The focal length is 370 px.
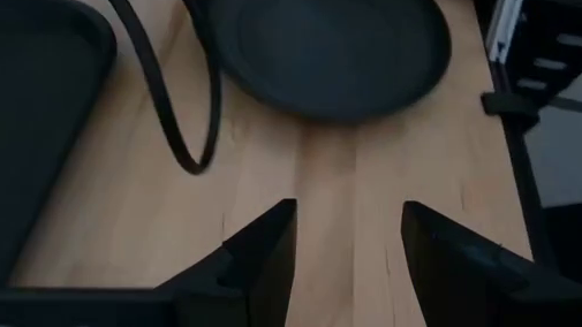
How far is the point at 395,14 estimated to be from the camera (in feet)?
1.300

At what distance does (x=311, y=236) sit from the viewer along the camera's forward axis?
27.9 cm

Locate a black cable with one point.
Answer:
(152,71)

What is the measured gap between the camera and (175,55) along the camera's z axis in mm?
350

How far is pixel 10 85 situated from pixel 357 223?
0.966 ft

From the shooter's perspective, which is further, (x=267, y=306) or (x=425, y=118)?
(x=425, y=118)

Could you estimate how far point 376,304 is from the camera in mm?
259

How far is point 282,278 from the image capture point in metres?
0.084

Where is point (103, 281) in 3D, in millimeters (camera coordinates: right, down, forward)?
(-120, 76, 251)

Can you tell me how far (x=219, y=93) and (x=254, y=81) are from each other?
1.25 inches

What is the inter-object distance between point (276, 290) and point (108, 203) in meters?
0.234

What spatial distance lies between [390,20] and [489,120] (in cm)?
15.0

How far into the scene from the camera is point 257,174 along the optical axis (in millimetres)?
299

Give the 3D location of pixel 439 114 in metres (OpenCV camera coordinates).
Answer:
(0.145, -0.048, 0.351)

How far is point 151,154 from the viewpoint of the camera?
0.977 feet

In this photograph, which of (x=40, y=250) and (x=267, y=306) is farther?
(x=40, y=250)

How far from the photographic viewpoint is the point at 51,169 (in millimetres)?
264

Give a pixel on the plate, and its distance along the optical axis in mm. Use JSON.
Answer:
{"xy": [319, 31], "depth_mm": 377}

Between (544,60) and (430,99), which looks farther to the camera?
(544,60)
